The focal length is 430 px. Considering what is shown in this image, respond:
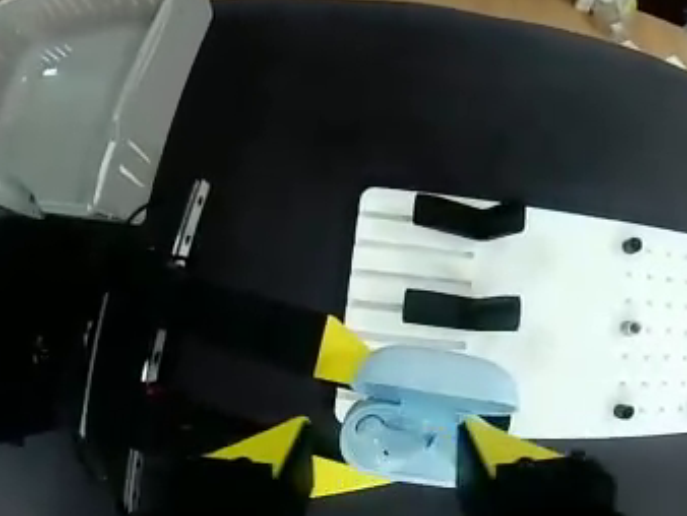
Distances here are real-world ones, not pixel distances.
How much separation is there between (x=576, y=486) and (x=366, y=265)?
216 mm

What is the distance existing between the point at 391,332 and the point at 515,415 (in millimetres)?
100

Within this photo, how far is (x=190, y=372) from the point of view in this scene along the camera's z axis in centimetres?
28.0

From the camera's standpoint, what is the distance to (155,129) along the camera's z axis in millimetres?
302

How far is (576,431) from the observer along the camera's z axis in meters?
0.244

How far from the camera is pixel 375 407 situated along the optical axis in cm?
12.0

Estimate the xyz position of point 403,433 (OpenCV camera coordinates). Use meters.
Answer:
(0.017, 0.052, 0.119)

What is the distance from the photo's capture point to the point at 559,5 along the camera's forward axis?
1.171 meters

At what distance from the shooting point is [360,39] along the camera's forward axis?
32.7 centimetres

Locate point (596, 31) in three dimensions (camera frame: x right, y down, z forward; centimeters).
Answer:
(83.9, -80.0, 114.1)

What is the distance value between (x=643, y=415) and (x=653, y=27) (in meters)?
1.603

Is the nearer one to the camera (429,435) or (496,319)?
(429,435)

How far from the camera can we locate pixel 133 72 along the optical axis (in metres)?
0.244

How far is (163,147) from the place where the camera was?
1.060ft

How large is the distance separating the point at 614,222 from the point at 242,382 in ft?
0.948

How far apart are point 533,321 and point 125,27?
472 mm

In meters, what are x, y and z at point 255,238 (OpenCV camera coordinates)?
(-0.062, -0.014, 0.297)

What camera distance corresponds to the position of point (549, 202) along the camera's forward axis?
0.928 feet

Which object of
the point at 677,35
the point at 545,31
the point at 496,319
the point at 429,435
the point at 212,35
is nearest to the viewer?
the point at 429,435

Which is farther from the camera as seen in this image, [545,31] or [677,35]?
[677,35]

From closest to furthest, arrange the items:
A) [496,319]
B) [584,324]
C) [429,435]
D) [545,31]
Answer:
1. [429,435]
2. [496,319]
3. [584,324]
4. [545,31]

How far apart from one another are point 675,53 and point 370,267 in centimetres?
161.7

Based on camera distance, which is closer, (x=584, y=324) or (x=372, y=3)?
(x=584, y=324)
